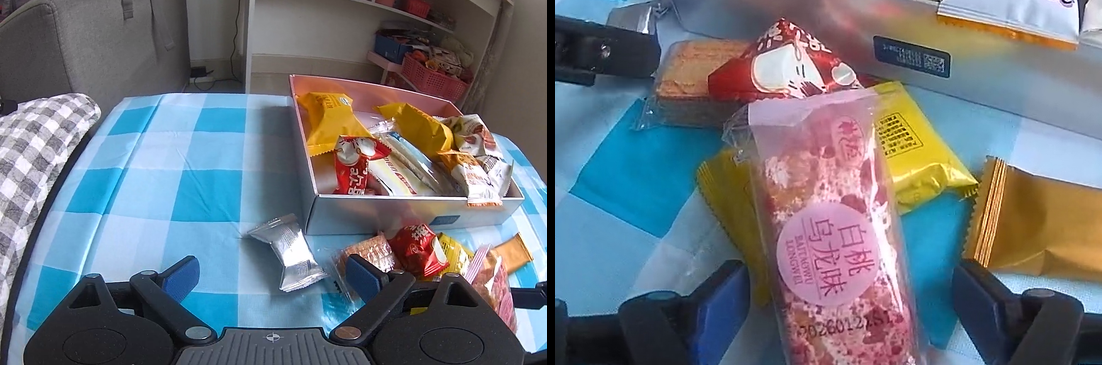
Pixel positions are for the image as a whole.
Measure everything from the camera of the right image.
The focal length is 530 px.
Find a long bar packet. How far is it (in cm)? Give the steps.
Pixel: (836, 255)
Endpoints: (768, 257), (901, 233)
Size in pixels = sqrt((901 - 768)^2 + (257 - 233)^2) = 135 px
Actual size ≈ 3.7 cm
Distance from the camera = focal length * actual size / size in pixels = 530 * 3.7 / 135 = 14.5 cm
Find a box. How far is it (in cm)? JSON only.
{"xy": [995, 63], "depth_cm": 19.2}
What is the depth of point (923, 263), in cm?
17.3
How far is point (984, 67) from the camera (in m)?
0.195
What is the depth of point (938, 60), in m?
0.202
